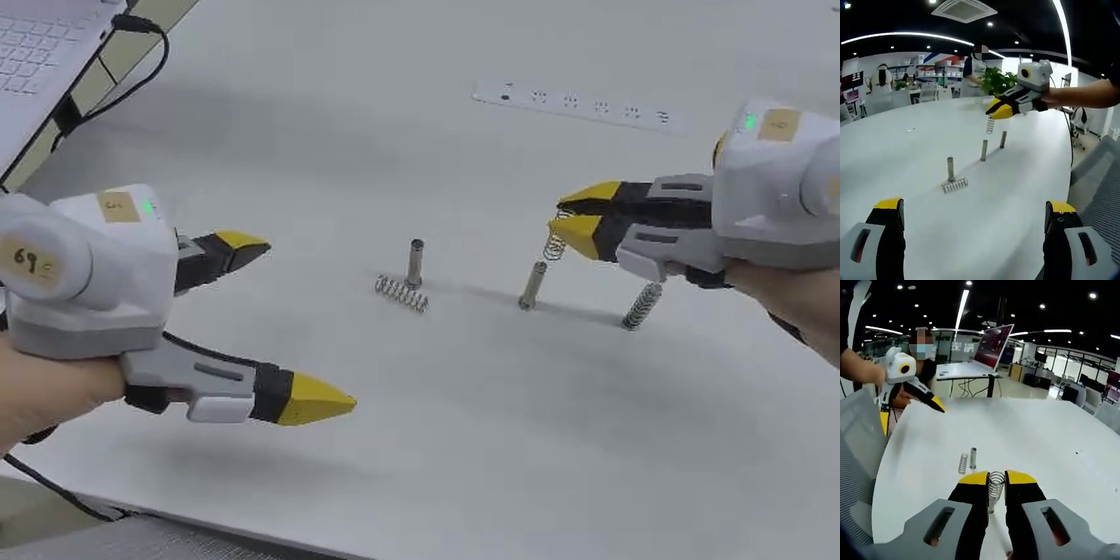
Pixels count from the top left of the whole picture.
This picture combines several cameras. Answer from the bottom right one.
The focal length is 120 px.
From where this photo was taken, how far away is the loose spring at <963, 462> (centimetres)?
Around 27.7 centimetres.
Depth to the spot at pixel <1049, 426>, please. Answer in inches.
The depth is 18.3 inches.
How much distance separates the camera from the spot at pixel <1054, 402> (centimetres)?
Maybe 79.4 centimetres.
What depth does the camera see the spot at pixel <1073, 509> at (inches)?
I'd say 6.0 inches.
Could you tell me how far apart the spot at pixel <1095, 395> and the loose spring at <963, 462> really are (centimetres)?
They're about 250.3 centimetres apart.
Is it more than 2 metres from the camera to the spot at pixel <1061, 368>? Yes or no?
Yes
